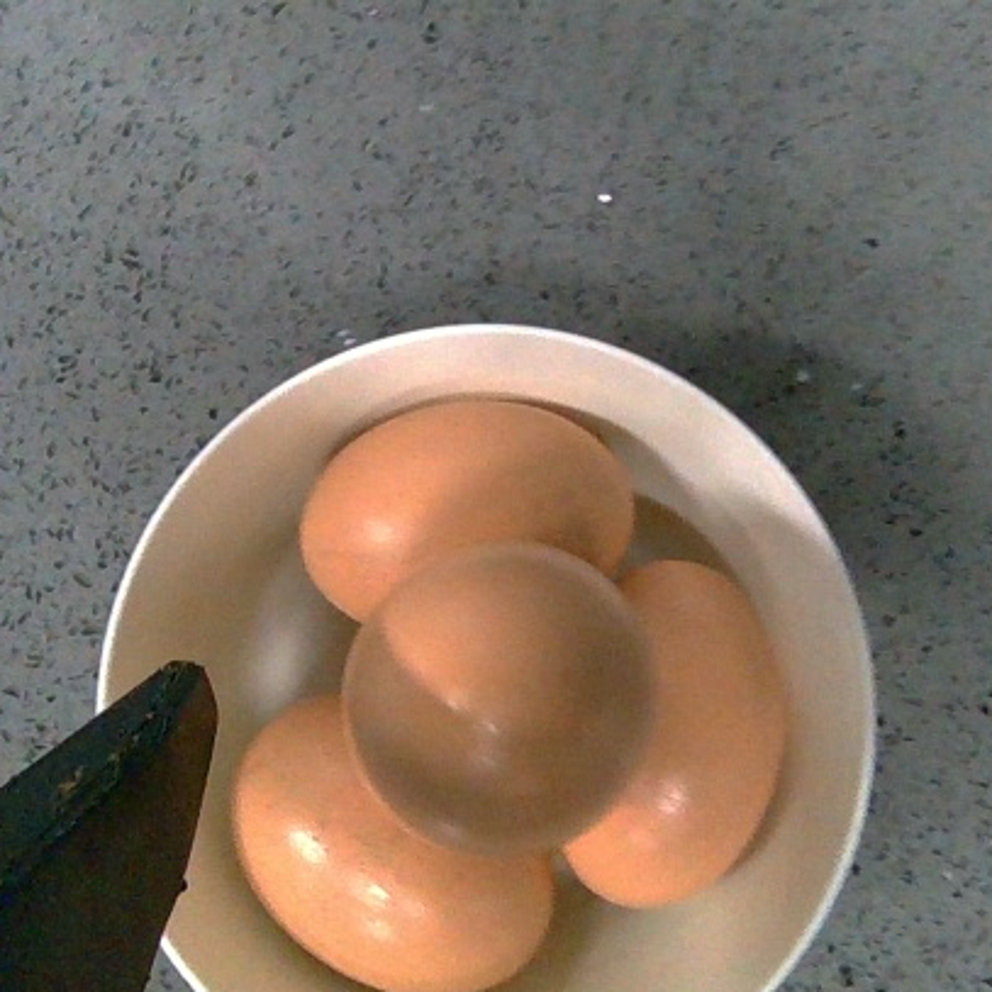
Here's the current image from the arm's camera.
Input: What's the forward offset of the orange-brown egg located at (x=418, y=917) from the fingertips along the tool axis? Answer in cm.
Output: 1.6 cm.
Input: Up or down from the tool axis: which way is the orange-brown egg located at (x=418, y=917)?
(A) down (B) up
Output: (A)
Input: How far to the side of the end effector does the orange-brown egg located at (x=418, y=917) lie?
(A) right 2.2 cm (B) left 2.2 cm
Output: (B)
